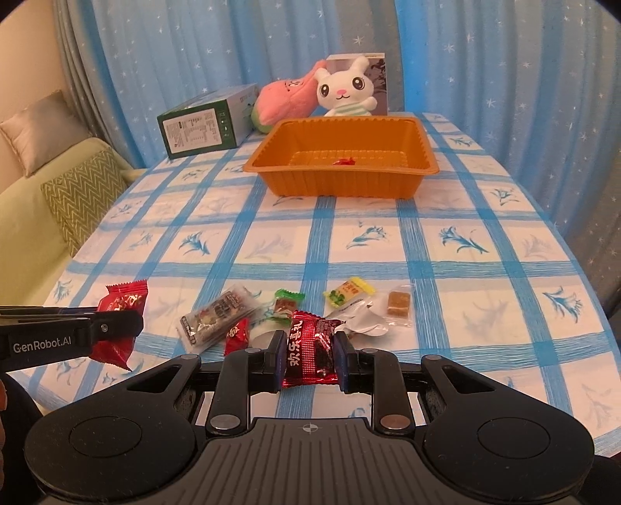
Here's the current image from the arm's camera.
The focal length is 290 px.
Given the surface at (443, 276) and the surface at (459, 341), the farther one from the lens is the surface at (443, 276).
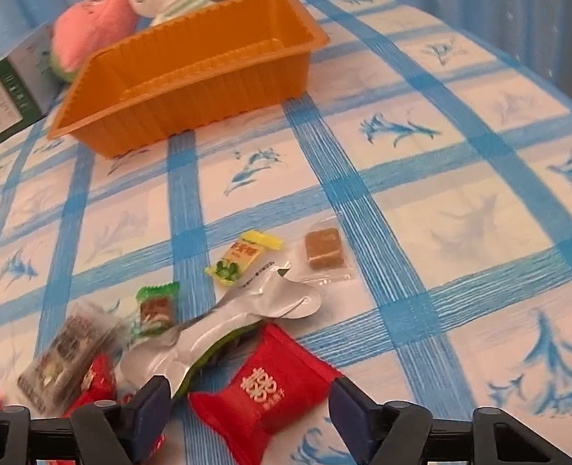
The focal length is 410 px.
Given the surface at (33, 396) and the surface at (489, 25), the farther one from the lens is the surface at (489, 25).
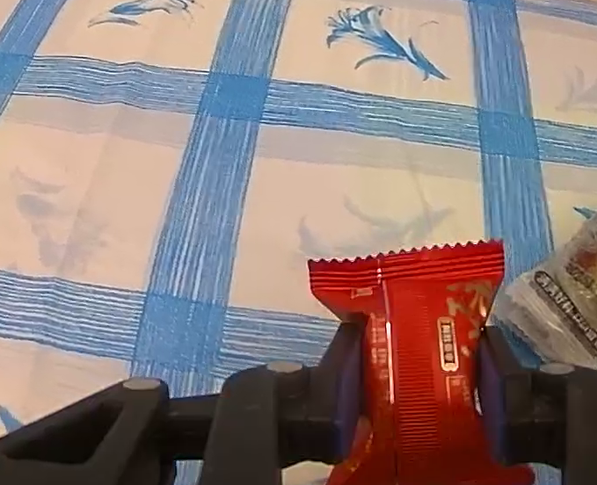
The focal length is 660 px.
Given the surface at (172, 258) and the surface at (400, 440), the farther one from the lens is the surface at (172, 258).
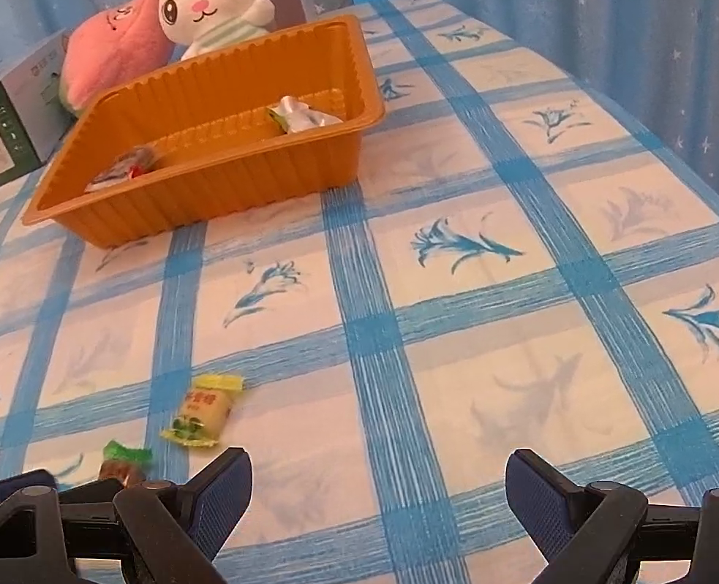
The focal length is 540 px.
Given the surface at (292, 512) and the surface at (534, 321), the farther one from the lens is the surface at (534, 321).
